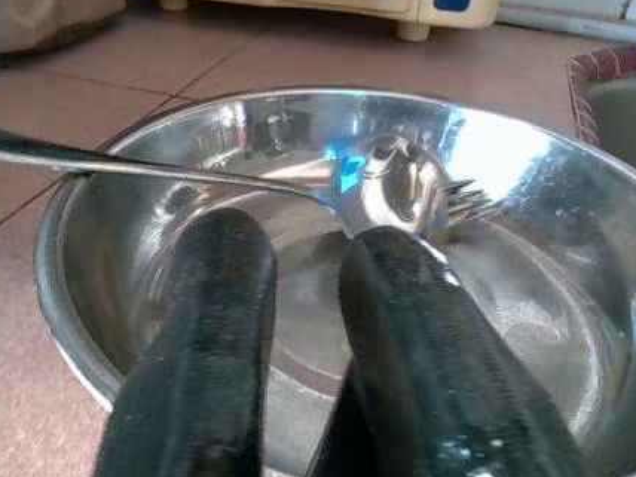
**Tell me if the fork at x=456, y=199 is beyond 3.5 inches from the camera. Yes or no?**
Yes.

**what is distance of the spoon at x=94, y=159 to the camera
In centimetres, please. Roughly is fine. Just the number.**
16

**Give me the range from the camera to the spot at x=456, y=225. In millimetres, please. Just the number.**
200

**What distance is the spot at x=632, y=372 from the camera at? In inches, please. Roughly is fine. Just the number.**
6

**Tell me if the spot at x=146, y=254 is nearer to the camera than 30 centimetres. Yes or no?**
Yes.

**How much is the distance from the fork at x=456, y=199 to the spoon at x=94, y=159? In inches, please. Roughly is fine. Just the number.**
5

